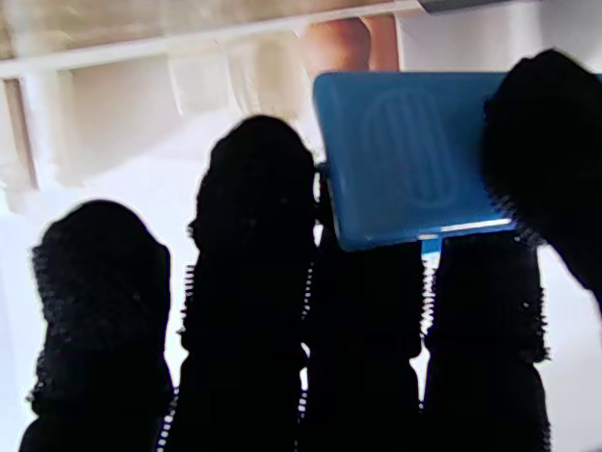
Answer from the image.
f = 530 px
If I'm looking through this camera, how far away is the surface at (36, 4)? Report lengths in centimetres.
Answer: Close to 35.1 centimetres.
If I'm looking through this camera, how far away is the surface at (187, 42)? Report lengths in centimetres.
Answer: Close to 58.5 centimetres.
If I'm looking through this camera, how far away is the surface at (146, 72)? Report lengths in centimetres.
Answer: Close to 63.6 centimetres.
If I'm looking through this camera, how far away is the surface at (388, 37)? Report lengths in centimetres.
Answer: Close to 55.9 centimetres.
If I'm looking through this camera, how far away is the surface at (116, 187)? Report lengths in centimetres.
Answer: Close to 69.4 centimetres.
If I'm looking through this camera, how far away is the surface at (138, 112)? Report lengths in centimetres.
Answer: Close to 65.6 centimetres.
